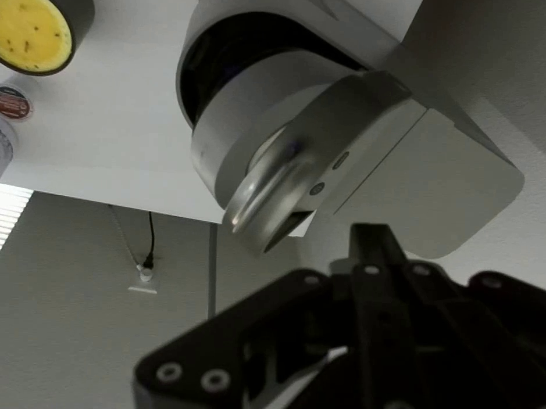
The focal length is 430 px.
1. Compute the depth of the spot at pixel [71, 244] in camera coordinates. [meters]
1.078
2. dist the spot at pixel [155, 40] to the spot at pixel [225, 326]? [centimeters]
50.7
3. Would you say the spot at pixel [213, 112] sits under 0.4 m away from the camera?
yep
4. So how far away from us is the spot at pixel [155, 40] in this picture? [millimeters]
532
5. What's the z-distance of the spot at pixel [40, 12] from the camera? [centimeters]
41.7
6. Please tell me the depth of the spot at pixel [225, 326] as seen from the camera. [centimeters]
10.0
